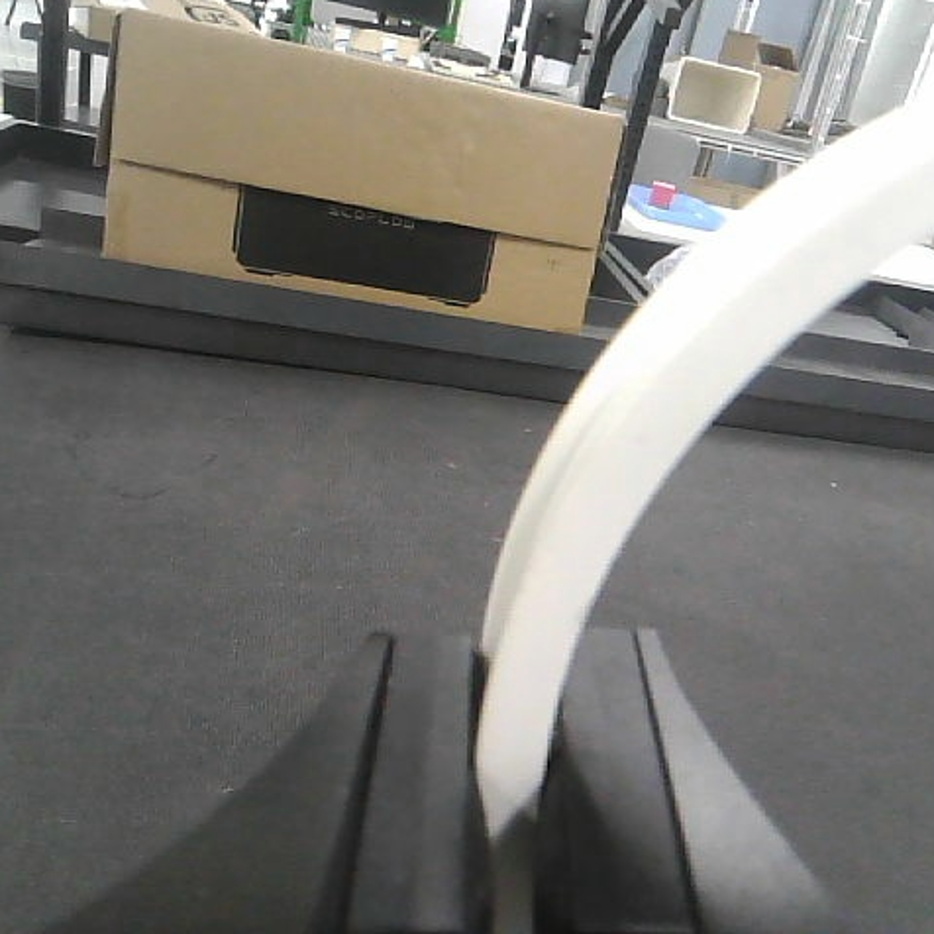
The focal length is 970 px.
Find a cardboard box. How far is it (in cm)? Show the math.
Position in the image: (401, 187)
Edges: (106, 130), (599, 229)
Size in pixels = √((599 - 106)² + (229 - 130)²) = 503 px
True size ≈ 45.2 cm
Depth = focal length × true size / size in pixels = 970 × 45.2 / 503 = 87.2 cm
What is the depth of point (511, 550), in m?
0.10
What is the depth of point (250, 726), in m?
0.51
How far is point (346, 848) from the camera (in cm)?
7.4
